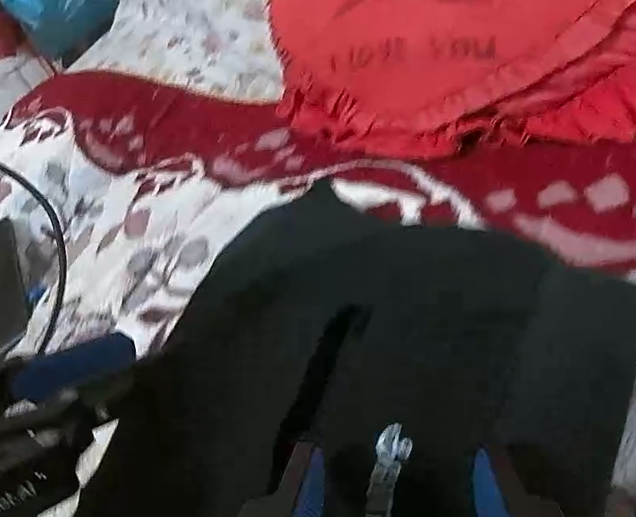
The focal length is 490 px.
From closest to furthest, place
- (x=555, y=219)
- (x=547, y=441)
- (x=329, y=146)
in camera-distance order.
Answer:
(x=547, y=441) → (x=555, y=219) → (x=329, y=146)

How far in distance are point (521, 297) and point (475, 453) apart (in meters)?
0.05

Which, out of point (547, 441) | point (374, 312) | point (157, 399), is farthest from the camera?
point (157, 399)

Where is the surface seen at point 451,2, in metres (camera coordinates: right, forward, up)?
(0.081, 0.288, 0.174)

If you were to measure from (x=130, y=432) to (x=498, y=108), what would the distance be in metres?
0.28

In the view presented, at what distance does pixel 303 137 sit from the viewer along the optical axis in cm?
38.7

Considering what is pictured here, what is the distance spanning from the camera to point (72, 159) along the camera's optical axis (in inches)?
20.66

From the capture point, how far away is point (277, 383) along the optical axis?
0.499 ft

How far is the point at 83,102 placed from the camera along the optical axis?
574 mm

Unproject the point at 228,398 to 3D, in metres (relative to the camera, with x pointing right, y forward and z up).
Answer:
(-0.031, 0.161, -0.047)

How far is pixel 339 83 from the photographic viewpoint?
14.32 inches

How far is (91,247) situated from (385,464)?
0.39 m

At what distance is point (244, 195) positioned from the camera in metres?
0.35

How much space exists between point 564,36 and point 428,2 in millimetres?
95

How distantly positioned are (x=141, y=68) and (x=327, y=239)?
0.57 m

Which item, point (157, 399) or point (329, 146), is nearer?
point (157, 399)

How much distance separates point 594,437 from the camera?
10.4 cm

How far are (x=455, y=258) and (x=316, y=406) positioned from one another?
0.06 m

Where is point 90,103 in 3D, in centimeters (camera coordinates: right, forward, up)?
(-29.9, 56.8, 20.8)

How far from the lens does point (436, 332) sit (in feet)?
0.45

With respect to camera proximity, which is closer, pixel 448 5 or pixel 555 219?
pixel 555 219

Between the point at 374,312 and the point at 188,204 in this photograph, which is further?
the point at 188,204

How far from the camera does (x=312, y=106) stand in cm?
40.0
